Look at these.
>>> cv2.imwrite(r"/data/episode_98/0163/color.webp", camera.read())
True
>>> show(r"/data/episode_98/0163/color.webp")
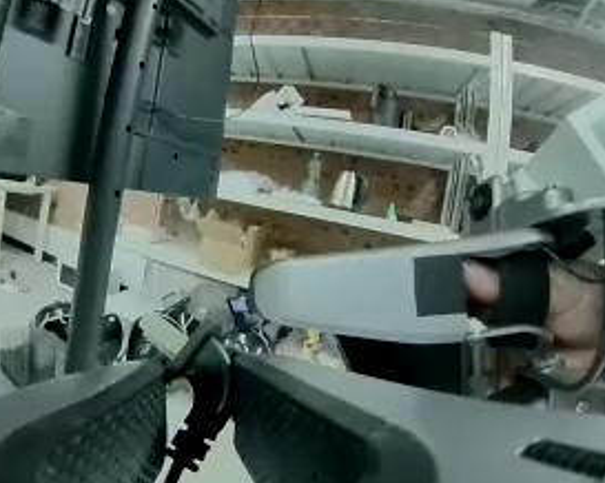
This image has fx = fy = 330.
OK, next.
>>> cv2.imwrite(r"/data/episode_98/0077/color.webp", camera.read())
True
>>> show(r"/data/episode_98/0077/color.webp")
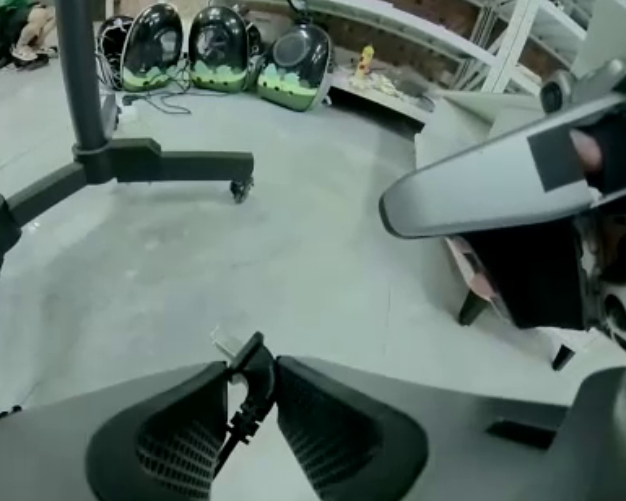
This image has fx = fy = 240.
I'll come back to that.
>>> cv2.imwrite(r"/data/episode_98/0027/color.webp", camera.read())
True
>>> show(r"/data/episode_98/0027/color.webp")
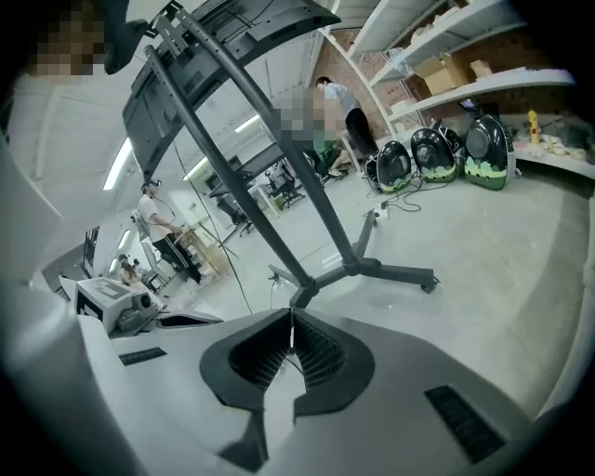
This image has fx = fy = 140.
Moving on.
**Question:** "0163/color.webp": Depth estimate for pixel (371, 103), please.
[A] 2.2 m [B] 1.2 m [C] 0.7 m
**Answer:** A

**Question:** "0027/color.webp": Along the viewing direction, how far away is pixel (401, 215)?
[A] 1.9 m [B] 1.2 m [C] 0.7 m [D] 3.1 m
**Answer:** C

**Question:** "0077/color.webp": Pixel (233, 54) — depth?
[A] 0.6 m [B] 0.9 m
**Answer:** B

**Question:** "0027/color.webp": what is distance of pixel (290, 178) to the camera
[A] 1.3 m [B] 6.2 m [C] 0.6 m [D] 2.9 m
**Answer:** D

